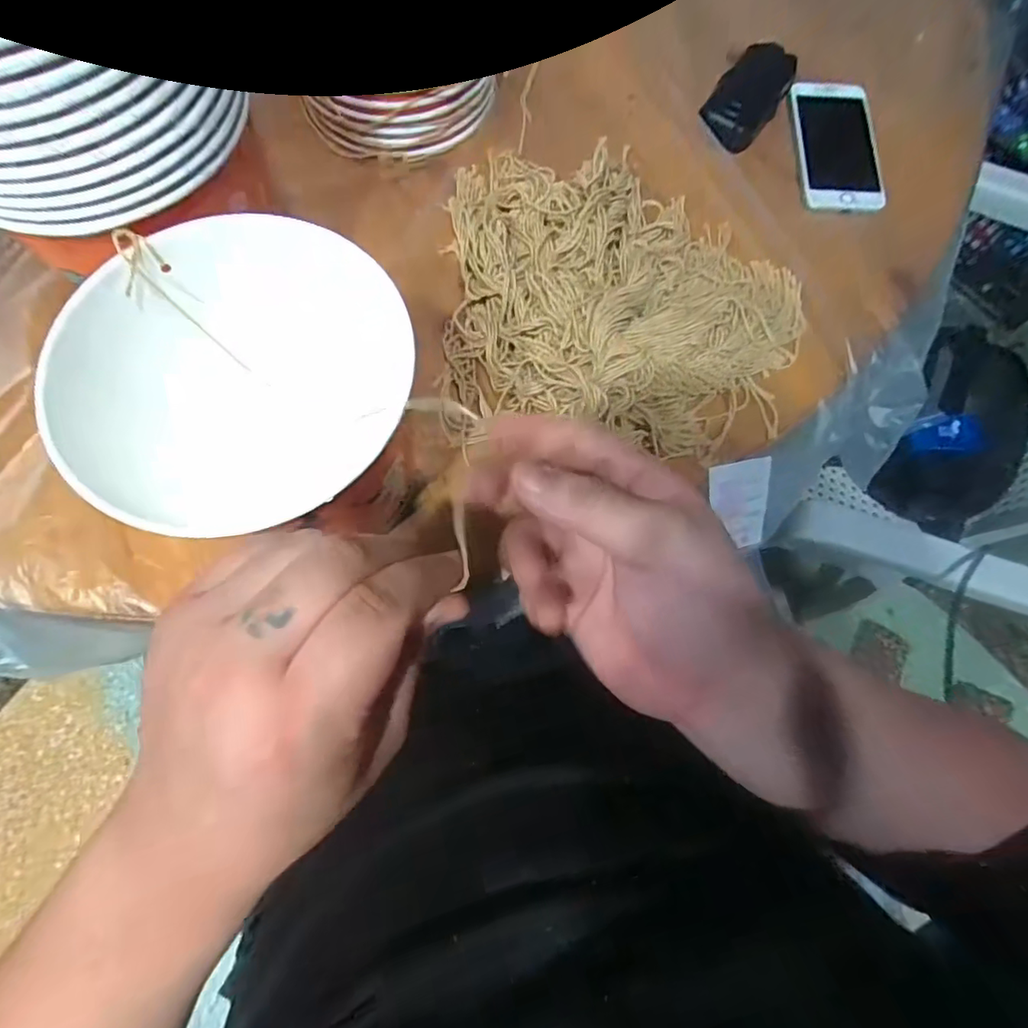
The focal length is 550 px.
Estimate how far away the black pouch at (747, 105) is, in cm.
46.0
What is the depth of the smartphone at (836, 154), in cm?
45.4
